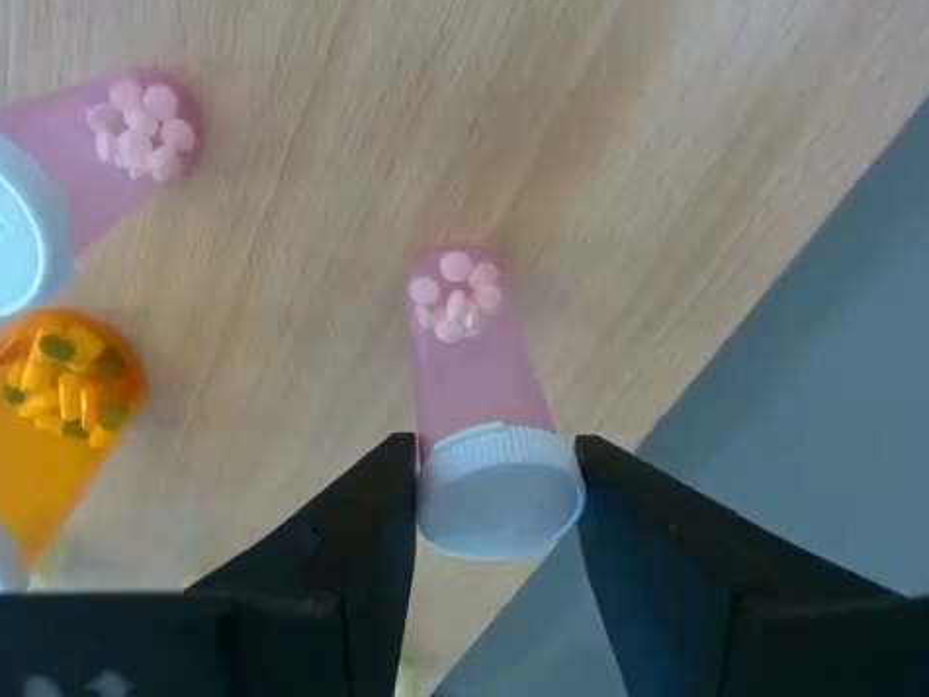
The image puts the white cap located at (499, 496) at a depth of 9.4 cm.
